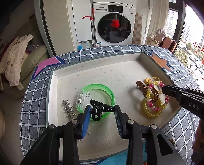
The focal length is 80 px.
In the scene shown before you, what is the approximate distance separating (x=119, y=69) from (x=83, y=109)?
14.6 cm

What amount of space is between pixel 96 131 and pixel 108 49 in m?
0.285

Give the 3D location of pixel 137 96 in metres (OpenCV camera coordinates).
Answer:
(0.077, 0.021, 0.162)

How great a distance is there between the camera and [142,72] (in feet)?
0.685

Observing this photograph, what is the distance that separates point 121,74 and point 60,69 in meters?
0.164

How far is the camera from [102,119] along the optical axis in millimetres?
135

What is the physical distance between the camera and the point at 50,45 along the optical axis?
693mm

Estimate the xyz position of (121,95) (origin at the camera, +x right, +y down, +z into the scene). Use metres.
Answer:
(0.040, 0.018, 0.165)

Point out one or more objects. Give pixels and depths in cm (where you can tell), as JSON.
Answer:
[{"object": "white tray", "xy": [102, 66], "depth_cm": 22.3}, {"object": "pink star", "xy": [47, 64], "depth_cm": 25.9}, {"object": "washing machine", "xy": [113, 24], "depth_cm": 81.8}, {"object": "silver star hair pin", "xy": [68, 109], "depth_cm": 14.1}, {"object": "green bangle", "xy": [97, 91]}]

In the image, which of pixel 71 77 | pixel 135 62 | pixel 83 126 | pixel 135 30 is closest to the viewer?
pixel 83 126

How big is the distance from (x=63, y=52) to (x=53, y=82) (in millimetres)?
849

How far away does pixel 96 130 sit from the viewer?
0.124 metres

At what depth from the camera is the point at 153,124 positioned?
12.3cm

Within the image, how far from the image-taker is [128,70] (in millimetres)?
214

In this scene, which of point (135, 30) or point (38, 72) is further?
point (135, 30)

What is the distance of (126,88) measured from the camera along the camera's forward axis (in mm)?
175

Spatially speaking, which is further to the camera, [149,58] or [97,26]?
[97,26]

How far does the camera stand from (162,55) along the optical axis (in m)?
0.288
